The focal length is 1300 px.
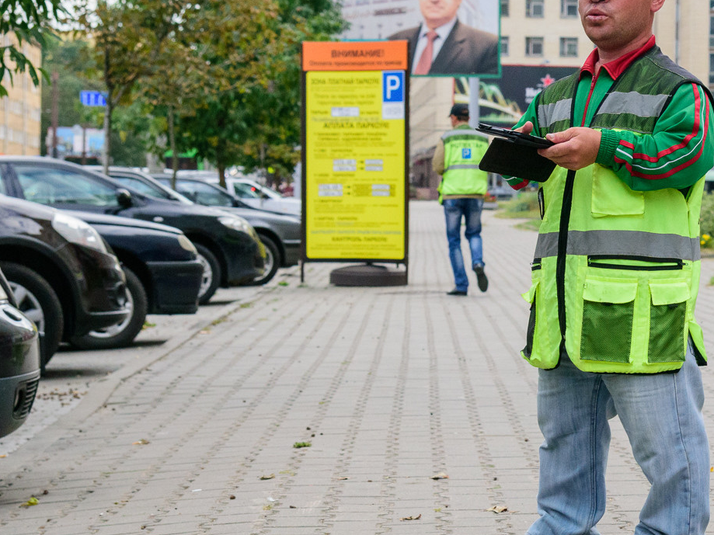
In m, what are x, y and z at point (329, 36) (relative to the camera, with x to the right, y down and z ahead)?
(-0.63, -5.32, 29.86)

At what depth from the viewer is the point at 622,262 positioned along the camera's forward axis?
352 cm

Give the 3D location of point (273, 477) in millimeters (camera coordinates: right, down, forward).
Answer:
(-350, 886, 5468)

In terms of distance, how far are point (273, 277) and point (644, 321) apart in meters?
15.0

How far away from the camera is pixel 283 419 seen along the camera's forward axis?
6971mm

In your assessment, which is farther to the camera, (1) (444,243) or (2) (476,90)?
(2) (476,90)

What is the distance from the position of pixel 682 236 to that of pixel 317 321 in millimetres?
8860

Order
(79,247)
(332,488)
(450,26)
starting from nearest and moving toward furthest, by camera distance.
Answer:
(332,488) → (79,247) → (450,26)

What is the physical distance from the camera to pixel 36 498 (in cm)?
541

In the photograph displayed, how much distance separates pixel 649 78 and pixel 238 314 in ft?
32.7

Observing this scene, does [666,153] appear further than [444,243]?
No

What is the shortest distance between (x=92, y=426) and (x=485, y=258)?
51.1 ft

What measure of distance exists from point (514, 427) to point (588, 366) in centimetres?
308

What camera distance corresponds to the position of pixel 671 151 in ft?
11.3

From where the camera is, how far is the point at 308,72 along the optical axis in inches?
637

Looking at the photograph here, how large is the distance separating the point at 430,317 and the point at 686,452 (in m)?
8.96

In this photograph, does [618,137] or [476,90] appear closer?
[618,137]

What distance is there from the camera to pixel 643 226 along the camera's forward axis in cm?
353

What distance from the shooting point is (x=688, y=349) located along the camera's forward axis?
143 inches

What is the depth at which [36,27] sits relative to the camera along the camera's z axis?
7441mm

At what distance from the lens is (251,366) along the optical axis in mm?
9208

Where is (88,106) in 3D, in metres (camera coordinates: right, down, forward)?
(-5.83, -3.49, 27.98)

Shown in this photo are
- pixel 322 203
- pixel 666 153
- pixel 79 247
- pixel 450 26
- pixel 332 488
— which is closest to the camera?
pixel 666 153
